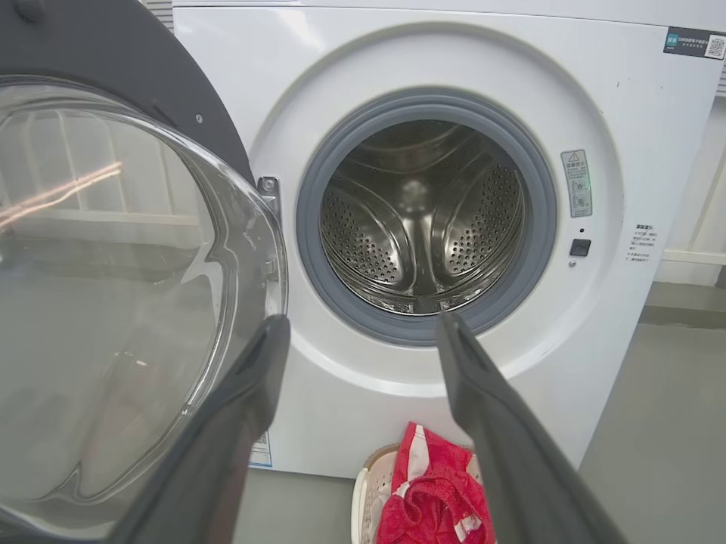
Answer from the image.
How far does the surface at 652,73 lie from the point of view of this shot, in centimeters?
41.0 centimeters.

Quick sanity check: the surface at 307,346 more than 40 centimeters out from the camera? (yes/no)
Yes

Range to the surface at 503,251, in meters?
The surface at 503,251 sits about 0.544 meters away.

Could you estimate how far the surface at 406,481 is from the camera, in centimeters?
Its depth is about 53.3 centimeters.

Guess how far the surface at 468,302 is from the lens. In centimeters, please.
That's 58.1 centimeters.

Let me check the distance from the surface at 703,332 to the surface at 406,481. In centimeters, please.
Estimated: 146.3 centimeters.

